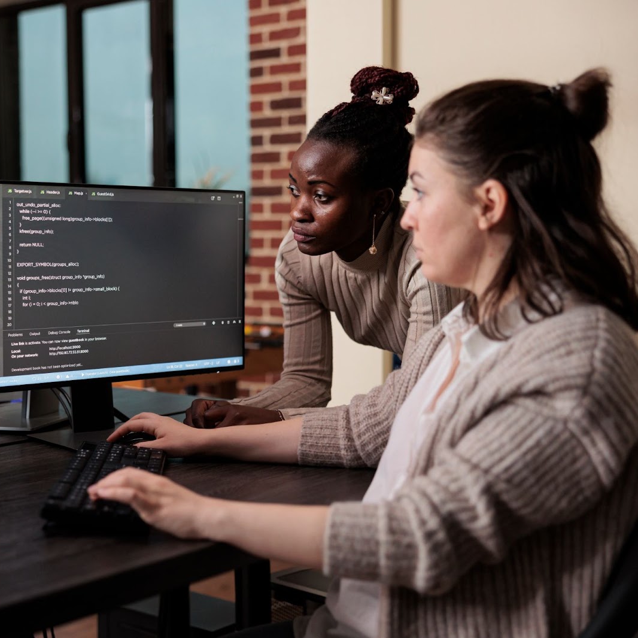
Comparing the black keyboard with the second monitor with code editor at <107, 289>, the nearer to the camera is the black keyboard.
